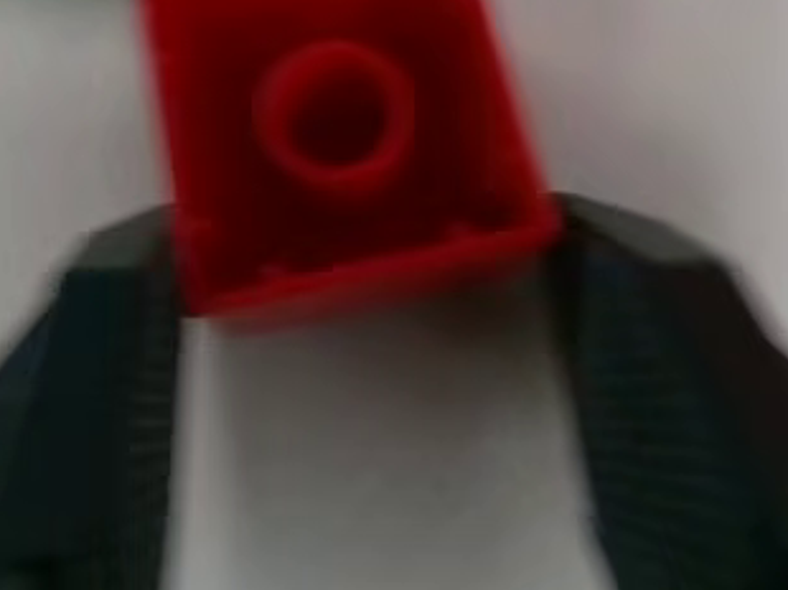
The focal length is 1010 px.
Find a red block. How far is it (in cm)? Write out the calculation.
Location: (364, 202)
Opposite edges: (170, 162), (507, 86)
Apparent size = sqrt((507 - 170)^2 + (162 - 86)^2) = 345 px
True size: about 3.3 cm
Depth = focal length * true size / apparent size = 1010 * 3.3 / 345 = 9.7 cm
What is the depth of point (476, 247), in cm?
8.9
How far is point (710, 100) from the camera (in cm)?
11.4
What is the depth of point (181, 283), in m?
0.087
